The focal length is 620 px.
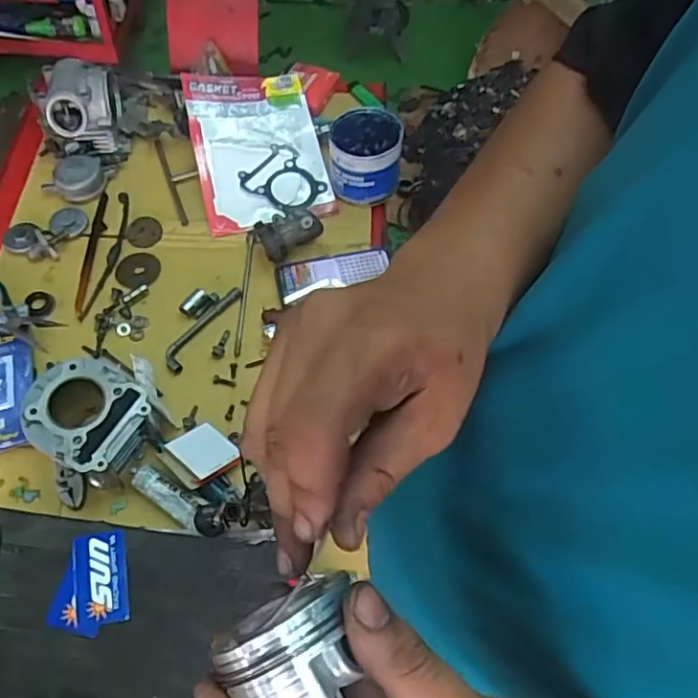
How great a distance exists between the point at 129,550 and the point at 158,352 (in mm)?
337

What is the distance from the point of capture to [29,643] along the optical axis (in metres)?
0.446

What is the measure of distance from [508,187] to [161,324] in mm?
571

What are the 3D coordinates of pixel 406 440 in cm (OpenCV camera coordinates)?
(2.1, 3.5, 23.0)

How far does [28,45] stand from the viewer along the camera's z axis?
1979 millimetres

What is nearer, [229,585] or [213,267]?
[229,585]

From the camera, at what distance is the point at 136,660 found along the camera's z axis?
0.447 metres

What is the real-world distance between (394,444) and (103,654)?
36.1 centimetres

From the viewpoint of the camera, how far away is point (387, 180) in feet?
2.967

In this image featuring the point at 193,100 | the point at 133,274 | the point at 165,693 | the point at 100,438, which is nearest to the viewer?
the point at 165,693

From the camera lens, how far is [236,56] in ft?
3.539

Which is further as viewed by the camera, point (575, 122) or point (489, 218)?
point (575, 122)

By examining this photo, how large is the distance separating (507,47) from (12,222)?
73.53 inches

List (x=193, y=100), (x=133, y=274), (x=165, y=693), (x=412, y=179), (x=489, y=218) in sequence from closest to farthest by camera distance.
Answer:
(x=489, y=218) < (x=165, y=693) < (x=133, y=274) < (x=193, y=100) < (x=412, y=179)

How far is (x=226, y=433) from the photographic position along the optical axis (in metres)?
0.726

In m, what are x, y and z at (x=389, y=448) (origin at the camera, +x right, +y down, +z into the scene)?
(0.014, 0.037, 0.226)

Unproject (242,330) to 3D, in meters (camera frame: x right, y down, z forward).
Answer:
(-0.141, -0.023, 0.805)

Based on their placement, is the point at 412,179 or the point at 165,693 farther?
the point at 412,179

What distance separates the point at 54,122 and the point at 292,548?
888 mm

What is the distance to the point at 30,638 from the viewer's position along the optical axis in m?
0.450

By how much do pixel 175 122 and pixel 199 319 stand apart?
1.214ft

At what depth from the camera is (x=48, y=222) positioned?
0.883 metres

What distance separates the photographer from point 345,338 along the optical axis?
20.8 cm
